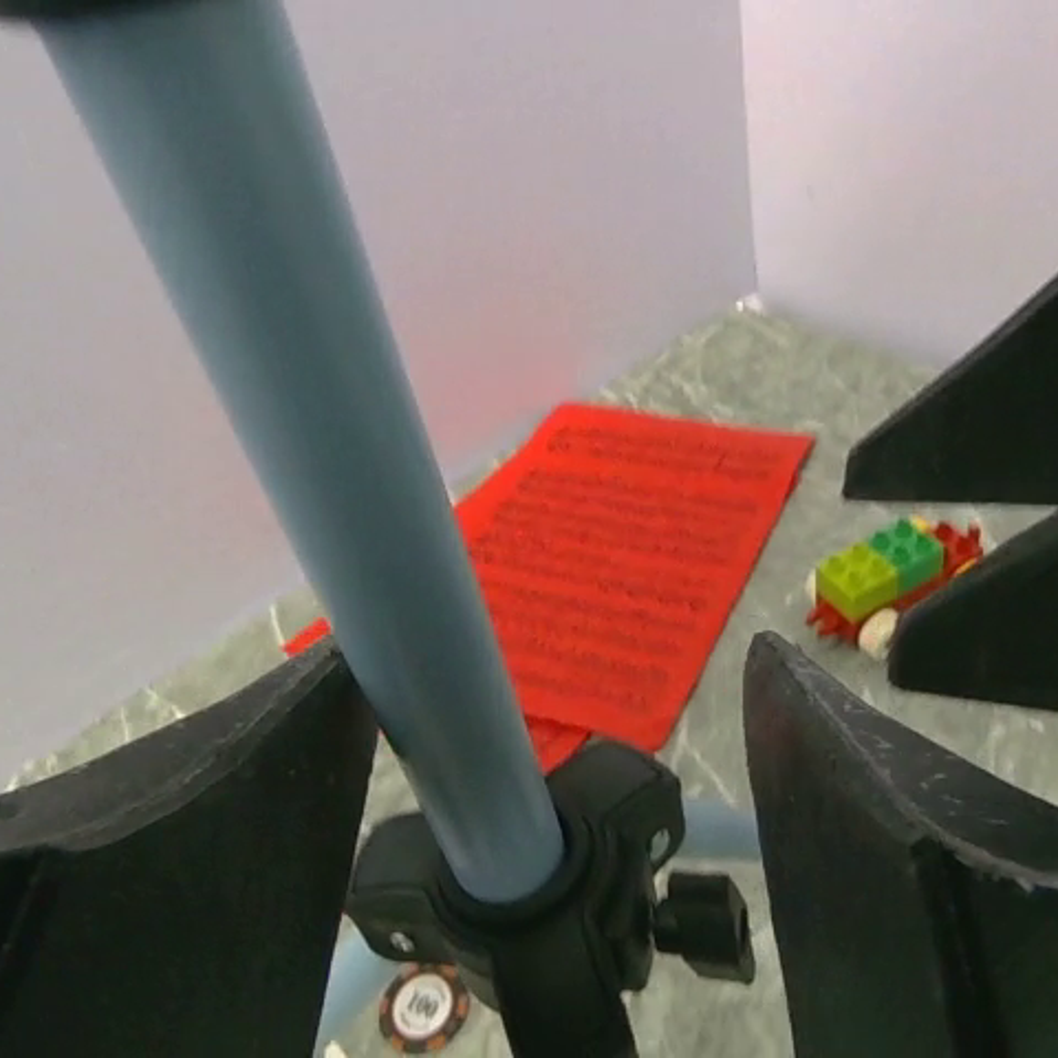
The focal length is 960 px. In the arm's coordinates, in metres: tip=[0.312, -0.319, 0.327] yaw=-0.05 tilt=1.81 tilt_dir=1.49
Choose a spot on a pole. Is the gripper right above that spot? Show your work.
Pole: at (179, 67)
Spot straight below the gripper: (598, 792)
Offset right in the image ≈ -0.015 m
Offset up in the image ≈ -0.025 m, ignoring height (the point only appears above the landing spot because of the viewpoint)
Image right, in the arm's axes = (cos(yaw), sin(yaw)) = (cos(-0.05), sin(-0.05)) = (0.999, -0.050)
Image up, in the arm's axes = (-sin(yaw), cos(yaw)) = (0.050, 0.999)
Move = offset right × image right + offset up × image up = -0.015 × (0.999, -0.050) + (-0.025) × (0.050, 0.999) = (-0.016, -0.024) m
New position = tip + move = (0.312, -0.319) + (-0.016, -0.024) = (0.296, -0.343) m
Distance to move = √((-0.016)² + (-0.024)²) = 0.029 m
Lined up (within 0.02 m)? 0.029 ≥ 0.02, so no
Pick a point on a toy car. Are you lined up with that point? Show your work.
Toy car: at (873, 578)
Spot straight below the gripper: (598, 792)
Offset right in the image ≈ 0.114 m
Offset up in the image ≈ 0.287 m
Image right, in the arm's axes = (cos(yaw), sin(yaw)) = (cos(-0.05), sin(-0.05)) = (0.999, -0.050)
Image up, in the arm's axes = (-sin(yaw), cos(yaw)) = (0.050, 0.999)
Move = offset right × image right + offset up × image up = 0.114 × (0.999, -0.050) + 0.287 × (0.050, 0.999) = (0.128, 0.281) m
New position = tip + move = (0.312, -0.319) + (0.128, 0.281) = (0.440, -0.038) m
Distance to move = √(0.128² + 0.281²) = 0.309 m
Lined up (within 0.02 m)? 0.309 ≥ 0.02, so no
